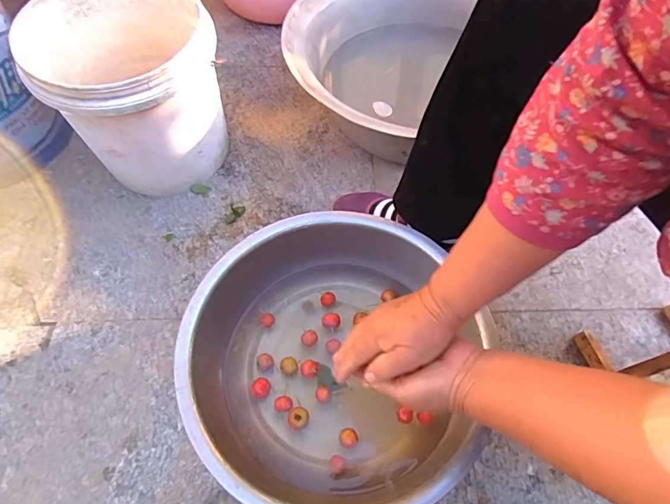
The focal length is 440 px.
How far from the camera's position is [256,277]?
636 mm

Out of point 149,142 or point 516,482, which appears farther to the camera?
point 149,142

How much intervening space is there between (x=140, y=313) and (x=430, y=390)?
19.09 inches

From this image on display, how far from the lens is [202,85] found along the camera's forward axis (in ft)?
2.227

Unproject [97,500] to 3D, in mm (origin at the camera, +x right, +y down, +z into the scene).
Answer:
(-302, 314, 570)

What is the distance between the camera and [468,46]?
0.429 meters

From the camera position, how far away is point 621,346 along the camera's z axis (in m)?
0.662

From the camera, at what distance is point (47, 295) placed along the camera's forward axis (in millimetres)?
718

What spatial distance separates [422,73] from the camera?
104.2 centimetres

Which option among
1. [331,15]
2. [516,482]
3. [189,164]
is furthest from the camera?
[331,15]

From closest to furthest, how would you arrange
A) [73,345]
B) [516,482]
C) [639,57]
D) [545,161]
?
[639,57] < [545,161] < [516,482] < [73,345]

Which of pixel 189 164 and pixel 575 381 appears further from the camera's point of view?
pixel 189 164

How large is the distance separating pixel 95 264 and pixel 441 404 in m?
0.610

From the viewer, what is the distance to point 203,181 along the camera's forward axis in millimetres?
825

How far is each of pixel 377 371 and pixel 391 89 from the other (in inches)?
31.38

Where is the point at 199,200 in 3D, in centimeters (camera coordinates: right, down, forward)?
(-24.7, -9.4, 80.8)

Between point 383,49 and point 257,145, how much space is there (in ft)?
1.256

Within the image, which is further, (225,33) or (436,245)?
(225,33)

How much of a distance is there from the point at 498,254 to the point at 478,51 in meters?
0.198

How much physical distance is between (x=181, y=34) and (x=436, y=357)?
709 mm

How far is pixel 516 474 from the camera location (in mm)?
577

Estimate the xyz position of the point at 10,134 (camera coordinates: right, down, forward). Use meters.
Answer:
(-0.564, -0.204, 0.775)

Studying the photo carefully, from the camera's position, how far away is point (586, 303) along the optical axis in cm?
69.8
